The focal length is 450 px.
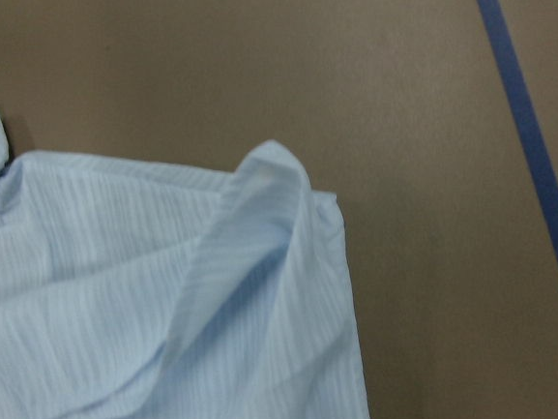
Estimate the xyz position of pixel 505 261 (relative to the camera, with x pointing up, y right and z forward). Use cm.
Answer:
(-2.4, 10.5, 20.7)

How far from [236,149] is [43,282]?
132 mm

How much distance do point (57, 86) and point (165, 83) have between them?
0.072 m

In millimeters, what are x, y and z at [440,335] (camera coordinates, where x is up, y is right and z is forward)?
(-58, 74, 206)

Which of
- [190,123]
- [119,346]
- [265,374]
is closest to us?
[265,374]

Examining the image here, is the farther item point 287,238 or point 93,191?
point 93,191

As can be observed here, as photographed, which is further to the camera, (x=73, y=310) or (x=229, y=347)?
(x=73, y=310)

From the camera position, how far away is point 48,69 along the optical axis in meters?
0.280

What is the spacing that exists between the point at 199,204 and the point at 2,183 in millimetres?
125

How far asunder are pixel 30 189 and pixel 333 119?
0.587ft

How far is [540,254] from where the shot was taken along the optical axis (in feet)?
0.672

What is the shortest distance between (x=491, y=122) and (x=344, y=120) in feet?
0.235

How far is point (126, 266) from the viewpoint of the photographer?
242 millimetres

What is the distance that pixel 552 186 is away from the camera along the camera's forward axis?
0.210 metres

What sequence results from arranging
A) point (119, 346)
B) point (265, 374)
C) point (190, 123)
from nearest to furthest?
point (265, 374)
point (119, 346)
point (190, 123)

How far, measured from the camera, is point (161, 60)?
265 millimetres

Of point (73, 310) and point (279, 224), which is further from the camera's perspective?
point (73, 310)

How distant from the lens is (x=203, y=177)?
0.797ft

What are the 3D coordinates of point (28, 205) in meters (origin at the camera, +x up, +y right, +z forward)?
(0.002, -0.146, 0.260)

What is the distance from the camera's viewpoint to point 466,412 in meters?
0.197

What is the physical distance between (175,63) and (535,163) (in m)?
0.200

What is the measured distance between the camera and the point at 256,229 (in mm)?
225

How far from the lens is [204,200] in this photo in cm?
24.0
